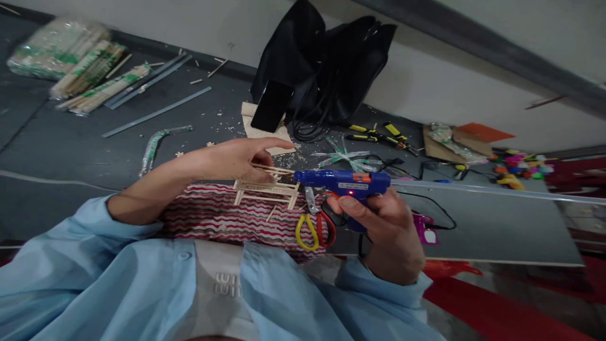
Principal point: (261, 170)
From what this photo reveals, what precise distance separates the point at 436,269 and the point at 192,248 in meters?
1.04

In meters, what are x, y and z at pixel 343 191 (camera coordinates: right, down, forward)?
(0.098, 0.034, 0.179)

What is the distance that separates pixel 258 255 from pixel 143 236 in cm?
17.7

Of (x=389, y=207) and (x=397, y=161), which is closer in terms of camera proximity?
(x=389, y=207)

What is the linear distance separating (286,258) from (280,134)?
0.36 metres

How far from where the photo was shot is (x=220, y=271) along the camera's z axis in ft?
0.61

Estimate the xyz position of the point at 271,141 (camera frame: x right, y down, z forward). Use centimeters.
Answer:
(1.3, -4.8, 19.6)

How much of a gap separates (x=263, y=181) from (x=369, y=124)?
0.56 meters

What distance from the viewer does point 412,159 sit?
0.54 metres

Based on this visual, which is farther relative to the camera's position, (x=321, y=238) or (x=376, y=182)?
(x=321, y=238)

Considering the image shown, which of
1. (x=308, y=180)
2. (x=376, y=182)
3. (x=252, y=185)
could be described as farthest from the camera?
(x=252, y=185)

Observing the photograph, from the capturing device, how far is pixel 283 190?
0.23 meters

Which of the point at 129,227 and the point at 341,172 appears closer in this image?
the point at 341,172

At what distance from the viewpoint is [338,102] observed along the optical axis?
0.41 metres

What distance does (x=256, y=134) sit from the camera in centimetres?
39.7

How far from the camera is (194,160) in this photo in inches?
6.29

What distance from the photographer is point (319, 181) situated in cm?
18.6

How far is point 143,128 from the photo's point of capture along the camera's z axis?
344 mm

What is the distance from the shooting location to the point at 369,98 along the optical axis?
0.53 m

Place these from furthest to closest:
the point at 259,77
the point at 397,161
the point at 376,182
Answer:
the point at 397,161
the point at 259,77
the point at 376,182

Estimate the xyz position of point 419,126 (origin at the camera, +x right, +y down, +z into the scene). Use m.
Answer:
(0.631, -0.226, 0.600)

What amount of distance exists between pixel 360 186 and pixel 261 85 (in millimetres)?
383

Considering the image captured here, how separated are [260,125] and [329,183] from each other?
29.2 cm
